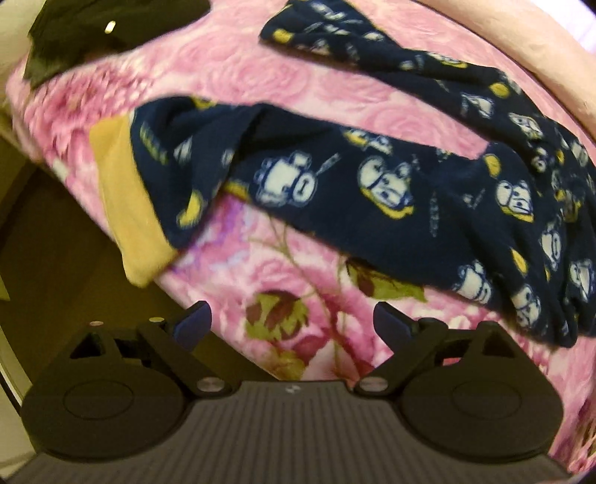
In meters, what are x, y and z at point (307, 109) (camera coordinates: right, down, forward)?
(0.012, -0.154, 0.289)

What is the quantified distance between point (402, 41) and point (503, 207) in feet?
1.048

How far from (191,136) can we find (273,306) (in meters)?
0.171

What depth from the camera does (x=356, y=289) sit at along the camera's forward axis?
23.3 centimetres

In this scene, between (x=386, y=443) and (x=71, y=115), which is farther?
(x=71, y=115)

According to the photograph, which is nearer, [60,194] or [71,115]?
[71,115]

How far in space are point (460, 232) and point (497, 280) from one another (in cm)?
6.4

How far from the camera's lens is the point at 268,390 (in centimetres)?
6.2

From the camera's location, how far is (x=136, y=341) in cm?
8.4

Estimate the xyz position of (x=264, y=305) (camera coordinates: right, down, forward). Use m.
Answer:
(-0.026, 0.046, 0.225)

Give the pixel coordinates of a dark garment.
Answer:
(86, 29)

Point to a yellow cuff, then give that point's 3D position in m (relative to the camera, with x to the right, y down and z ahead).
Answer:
[130,208], at (-0.152, -0.036, 0.226)

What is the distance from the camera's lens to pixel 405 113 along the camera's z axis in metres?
0.299

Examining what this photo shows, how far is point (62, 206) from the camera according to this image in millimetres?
823

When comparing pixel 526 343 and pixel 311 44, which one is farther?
pixel 311 44

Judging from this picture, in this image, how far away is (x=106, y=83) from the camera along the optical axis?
11.51 inches

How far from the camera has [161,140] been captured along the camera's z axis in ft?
0.739

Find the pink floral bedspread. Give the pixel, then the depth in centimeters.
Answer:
(260, 82), 29.8 centimeters

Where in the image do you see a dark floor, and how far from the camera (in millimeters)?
[56, 279], 758 millimeters

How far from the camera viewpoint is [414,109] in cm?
30.3

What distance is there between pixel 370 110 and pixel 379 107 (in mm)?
14
